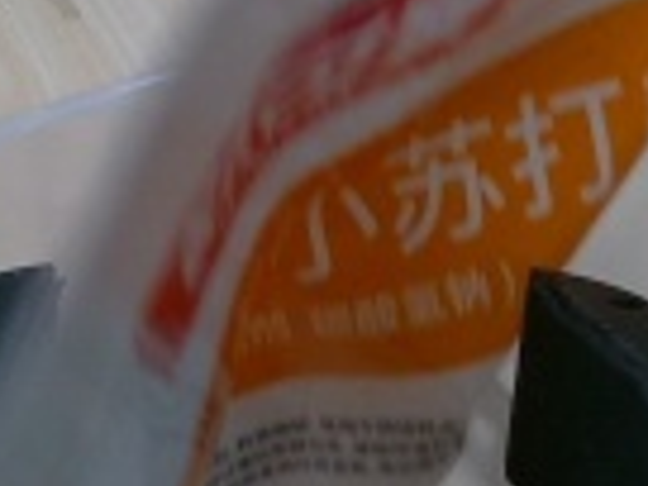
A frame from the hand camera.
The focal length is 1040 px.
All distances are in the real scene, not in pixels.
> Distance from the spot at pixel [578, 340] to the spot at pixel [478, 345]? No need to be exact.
approx. 2 centimetres
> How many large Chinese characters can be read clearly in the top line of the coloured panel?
There are three large characters.
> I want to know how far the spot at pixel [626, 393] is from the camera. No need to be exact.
approx. 8 centimetres
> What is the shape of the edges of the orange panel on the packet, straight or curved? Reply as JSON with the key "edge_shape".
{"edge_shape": "curved"}
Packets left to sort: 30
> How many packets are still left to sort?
30 packets
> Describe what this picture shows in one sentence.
A blurry close-up shows a white plastic packet with red markings and an orange panel bearing pale Chinese characters, with dark gripper fingers at the left and right edges.
